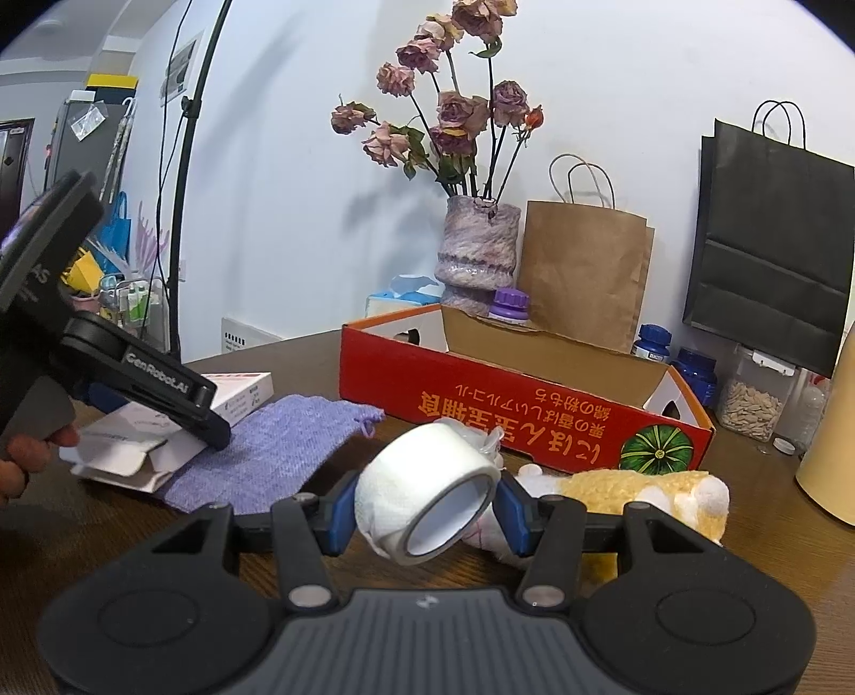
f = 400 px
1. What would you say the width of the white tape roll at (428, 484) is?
Close to 0.043 meters.
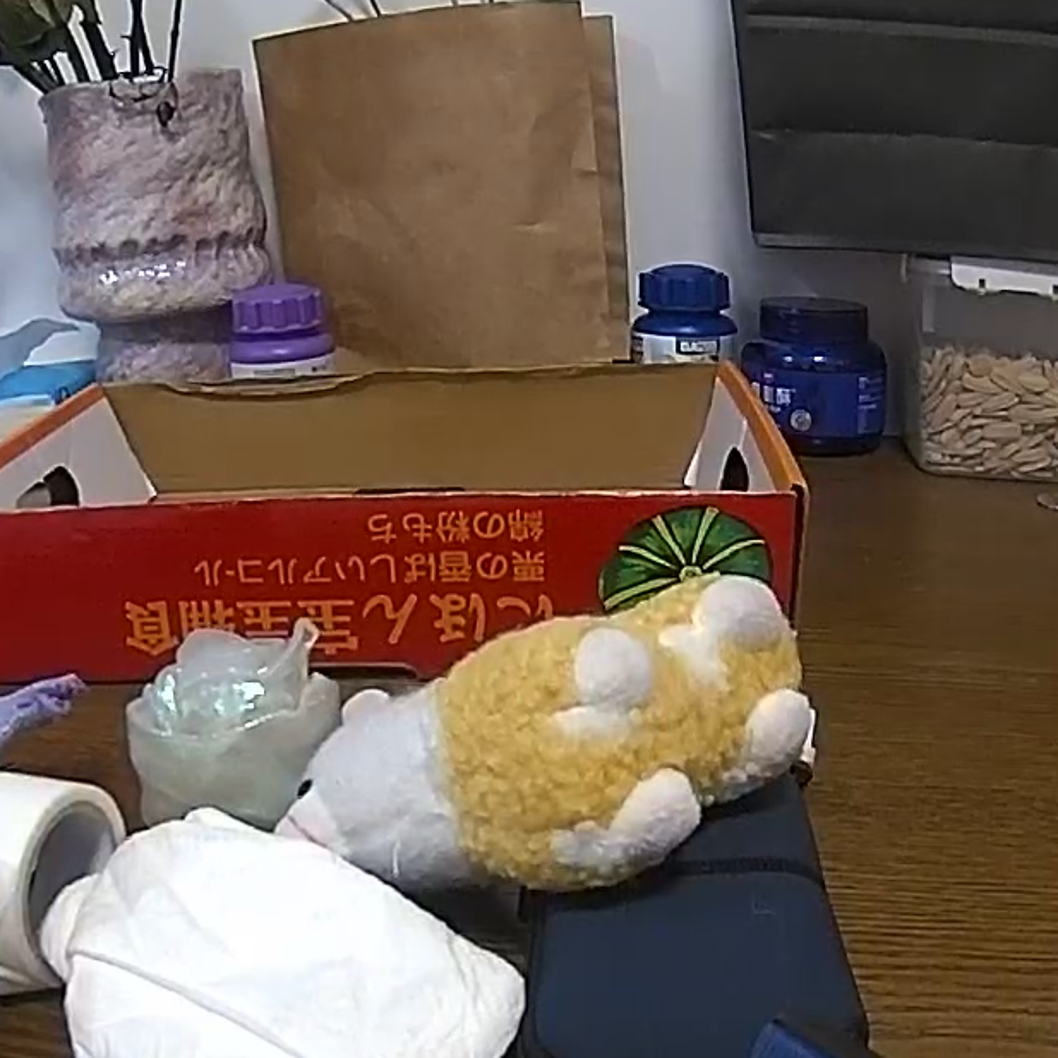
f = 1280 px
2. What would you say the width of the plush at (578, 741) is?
Close to 0.056 meters.
